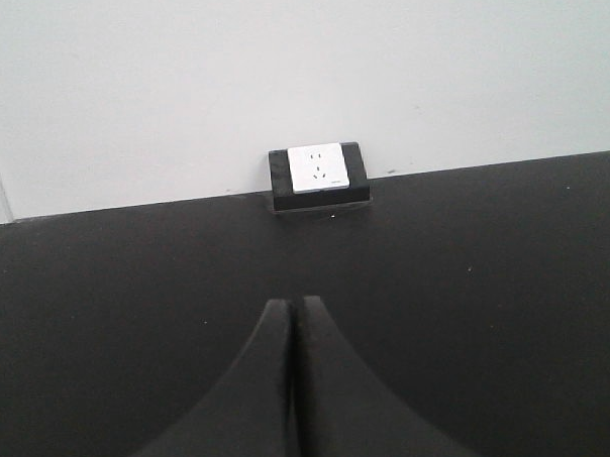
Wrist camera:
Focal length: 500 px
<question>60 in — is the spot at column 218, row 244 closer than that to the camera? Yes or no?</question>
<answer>Yes</answer>
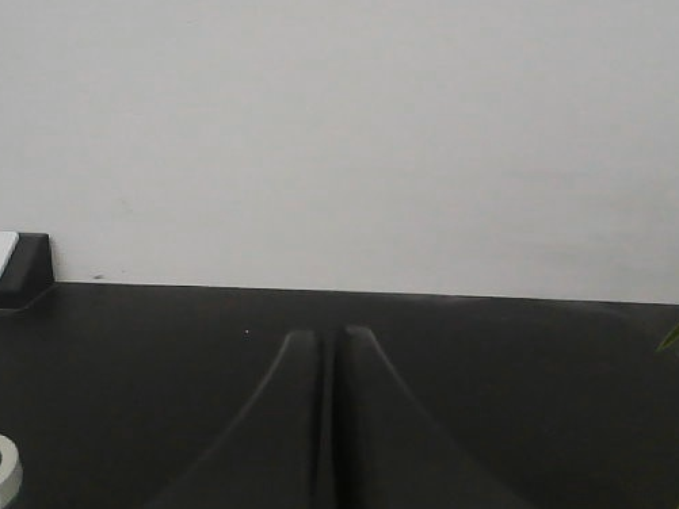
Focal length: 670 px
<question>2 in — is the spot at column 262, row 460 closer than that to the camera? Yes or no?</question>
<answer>No</answer>
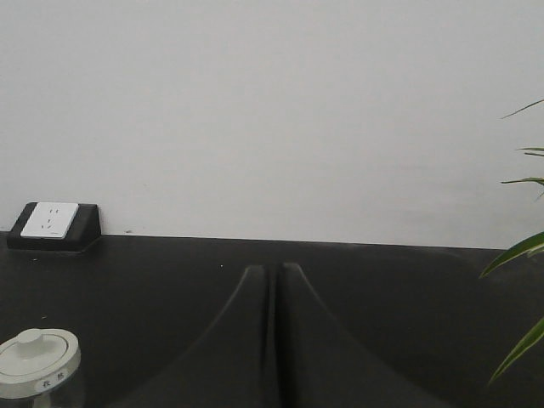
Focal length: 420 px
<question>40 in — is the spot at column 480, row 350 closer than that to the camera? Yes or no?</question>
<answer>Yes</answer>
